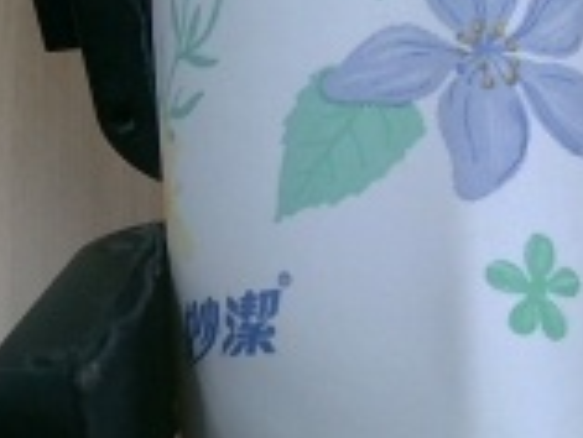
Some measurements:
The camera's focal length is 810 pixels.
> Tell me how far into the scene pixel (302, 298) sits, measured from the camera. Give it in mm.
70 mm
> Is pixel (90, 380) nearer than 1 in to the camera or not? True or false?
false
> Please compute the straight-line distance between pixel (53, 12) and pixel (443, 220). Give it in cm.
6.0 cm
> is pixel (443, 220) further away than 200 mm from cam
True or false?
false
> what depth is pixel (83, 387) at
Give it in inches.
2.5 in
